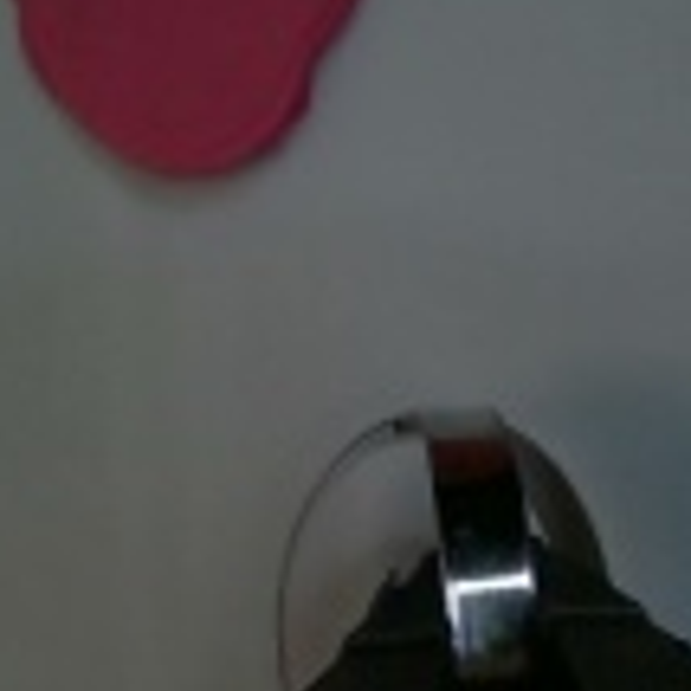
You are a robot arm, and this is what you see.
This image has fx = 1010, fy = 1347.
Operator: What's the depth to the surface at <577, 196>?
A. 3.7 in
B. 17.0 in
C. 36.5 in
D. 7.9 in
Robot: D. 7.9 in
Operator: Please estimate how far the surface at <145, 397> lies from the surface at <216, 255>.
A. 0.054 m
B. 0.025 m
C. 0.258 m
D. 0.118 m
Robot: B. 0.025 m
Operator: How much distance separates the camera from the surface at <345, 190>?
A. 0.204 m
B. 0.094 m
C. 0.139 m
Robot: A. 0.204 m
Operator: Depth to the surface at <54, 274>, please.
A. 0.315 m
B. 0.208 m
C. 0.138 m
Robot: B. 0.208 m
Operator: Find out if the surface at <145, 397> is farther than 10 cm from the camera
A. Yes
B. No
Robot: A. Yes
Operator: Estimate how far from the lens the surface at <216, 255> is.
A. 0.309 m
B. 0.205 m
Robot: B. 0.205 m
